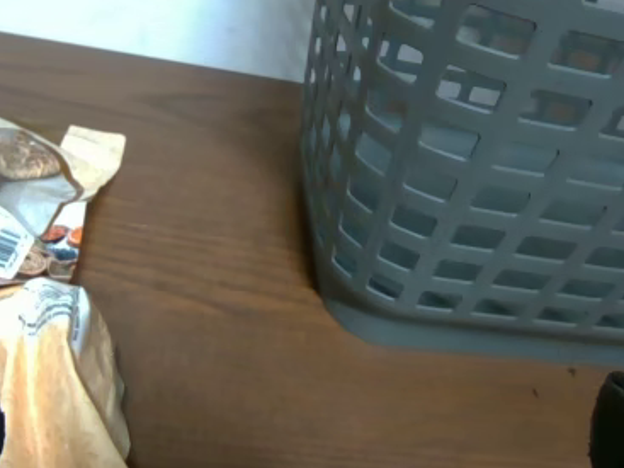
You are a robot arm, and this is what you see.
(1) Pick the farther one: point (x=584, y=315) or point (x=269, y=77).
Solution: point (x=269, y=77)
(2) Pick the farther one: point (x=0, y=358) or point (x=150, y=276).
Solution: point (x=150, y=276)
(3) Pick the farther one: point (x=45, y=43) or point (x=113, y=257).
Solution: point (x=45, y=43)
